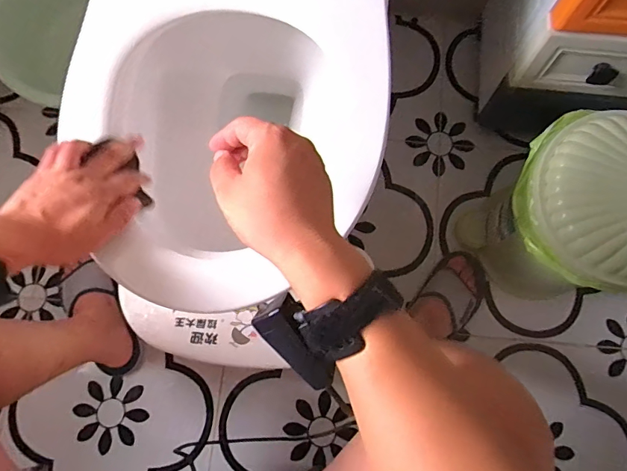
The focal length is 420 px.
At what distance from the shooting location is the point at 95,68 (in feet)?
1.691

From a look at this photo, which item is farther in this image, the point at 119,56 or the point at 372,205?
the point at 372,205

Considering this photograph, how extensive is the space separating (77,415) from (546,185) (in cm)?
90.8

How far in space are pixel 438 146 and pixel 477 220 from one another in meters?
0.182

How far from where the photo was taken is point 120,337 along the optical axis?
2.613 feet

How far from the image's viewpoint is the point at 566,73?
652 millimetres

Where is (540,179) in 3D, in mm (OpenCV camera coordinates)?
(310, -77, 559)

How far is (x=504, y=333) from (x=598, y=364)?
0.213 m

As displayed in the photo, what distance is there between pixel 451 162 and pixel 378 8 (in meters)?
0.465

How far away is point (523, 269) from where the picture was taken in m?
0.766

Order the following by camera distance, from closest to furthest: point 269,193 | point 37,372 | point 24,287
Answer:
point 269,193, point 37,372, point 24,287

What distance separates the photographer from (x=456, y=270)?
2.637 ft

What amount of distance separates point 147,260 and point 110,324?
337mm

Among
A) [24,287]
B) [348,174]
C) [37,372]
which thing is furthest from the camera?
[24,287]

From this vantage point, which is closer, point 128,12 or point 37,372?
point 128,12

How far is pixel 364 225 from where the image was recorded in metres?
0.880

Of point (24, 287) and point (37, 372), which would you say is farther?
point (24, 287)

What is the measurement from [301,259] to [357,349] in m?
0.065

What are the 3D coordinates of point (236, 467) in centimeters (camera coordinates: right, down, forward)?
(-14.1, 42.7, 79.6)

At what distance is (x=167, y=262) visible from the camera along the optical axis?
507mm

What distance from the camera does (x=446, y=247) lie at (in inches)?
32.80

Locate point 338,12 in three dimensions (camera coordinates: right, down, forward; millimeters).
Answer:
(31, -265, 505)

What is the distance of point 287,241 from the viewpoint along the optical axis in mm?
273
